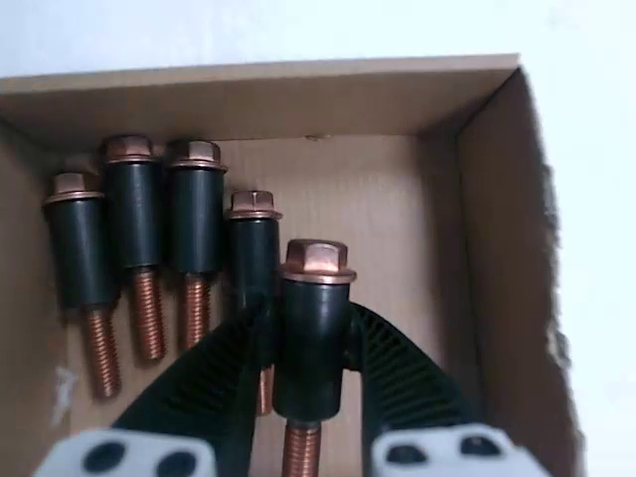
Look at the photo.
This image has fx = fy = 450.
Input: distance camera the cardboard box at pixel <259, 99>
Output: 13.3 cm
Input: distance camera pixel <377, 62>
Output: 12.5 cm
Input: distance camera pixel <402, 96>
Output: 13.8 cm
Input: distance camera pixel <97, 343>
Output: 15.1 cm
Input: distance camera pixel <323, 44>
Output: 17.5 cm
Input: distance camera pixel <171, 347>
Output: 16.1 cm
